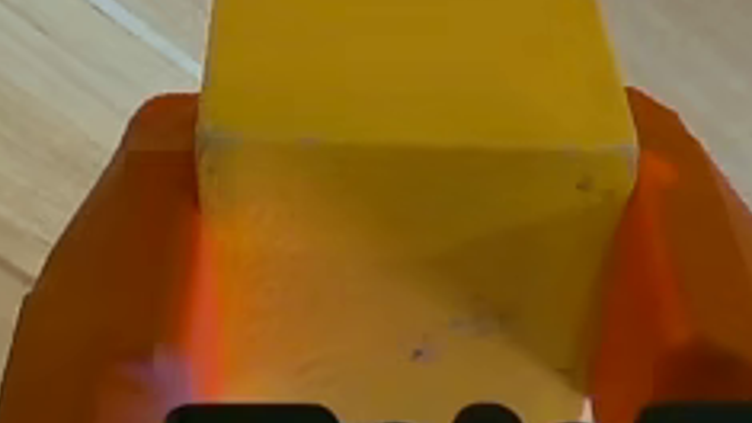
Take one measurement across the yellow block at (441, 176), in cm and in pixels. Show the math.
True span ≈ 4.2 cm
Endpoints: (200, 176), (632, 176)
Span in pixels = 632 - 200 = 432 px
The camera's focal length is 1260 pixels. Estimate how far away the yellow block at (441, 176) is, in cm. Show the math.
Depth = focal length * true span / span in pixels = 1260 * 4.2 / 432 = 12.2 cm
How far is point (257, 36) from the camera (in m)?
0.13
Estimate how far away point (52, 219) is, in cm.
24.1
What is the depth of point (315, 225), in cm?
12.6
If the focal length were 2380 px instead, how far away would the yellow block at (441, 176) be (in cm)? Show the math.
Depth = focal length * true span / span in pixels = 2380 * 4.2 / 432 = 23.1 cm
